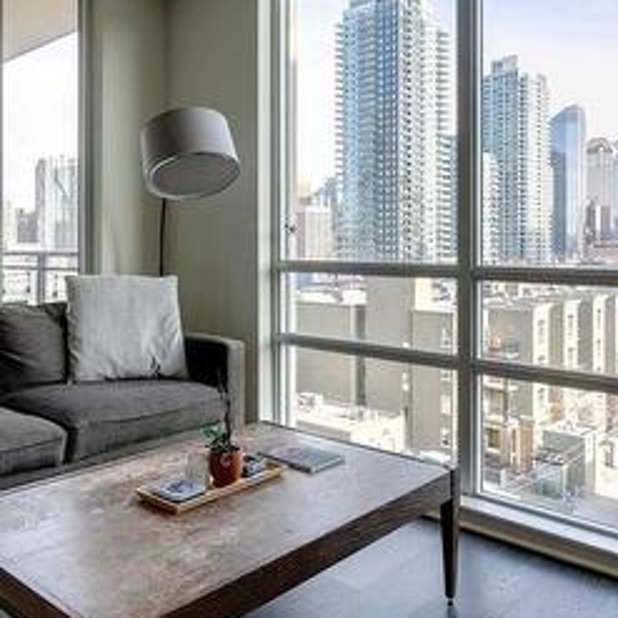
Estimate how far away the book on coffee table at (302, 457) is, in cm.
208.9
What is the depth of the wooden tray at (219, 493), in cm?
177.6
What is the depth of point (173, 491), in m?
1.771
